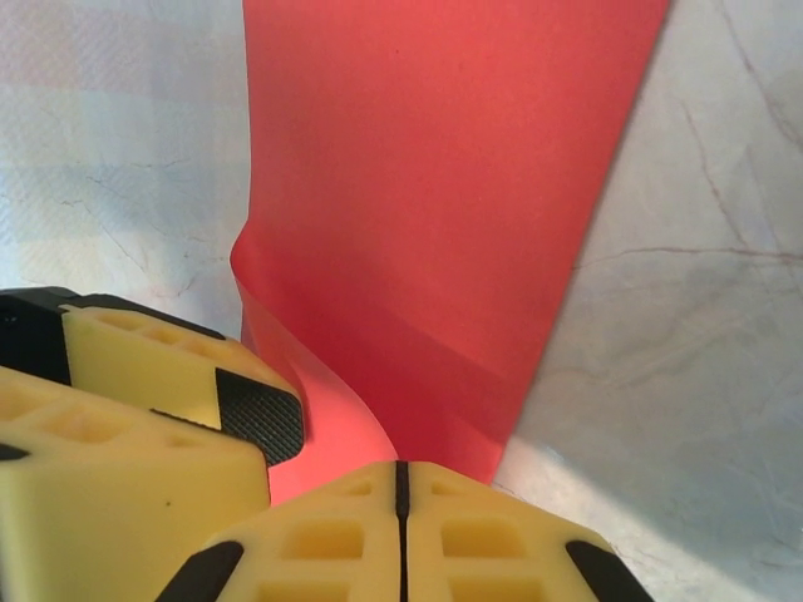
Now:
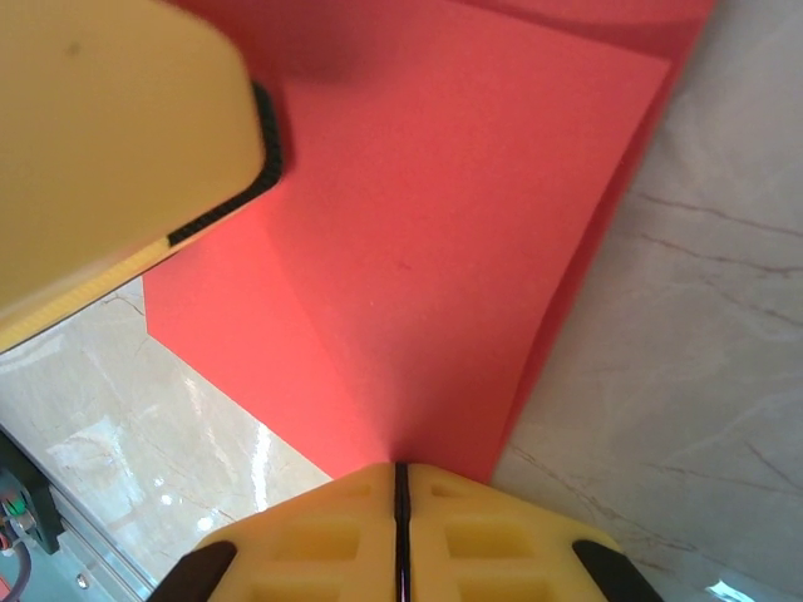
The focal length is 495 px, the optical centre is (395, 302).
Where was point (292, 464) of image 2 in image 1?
hidden
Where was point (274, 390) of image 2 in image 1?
hidden
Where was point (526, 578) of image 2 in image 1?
on the gripper
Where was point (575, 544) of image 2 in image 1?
on the gripper
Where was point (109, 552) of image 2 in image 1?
out of view
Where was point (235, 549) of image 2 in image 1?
on the gripper
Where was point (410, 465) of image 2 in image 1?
on the gripper
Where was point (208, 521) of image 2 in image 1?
out of view
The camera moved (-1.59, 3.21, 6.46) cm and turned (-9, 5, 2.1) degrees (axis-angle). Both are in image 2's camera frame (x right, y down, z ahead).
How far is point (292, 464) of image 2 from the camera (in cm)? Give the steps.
Same point in image 1: hidden, so can't triangulate
Depth by eye ≈ 11.6 cm
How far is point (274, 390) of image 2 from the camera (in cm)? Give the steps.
Same point in image 1: hidden, so can't triangulate
Depth by eye ≈ 10.5 cm
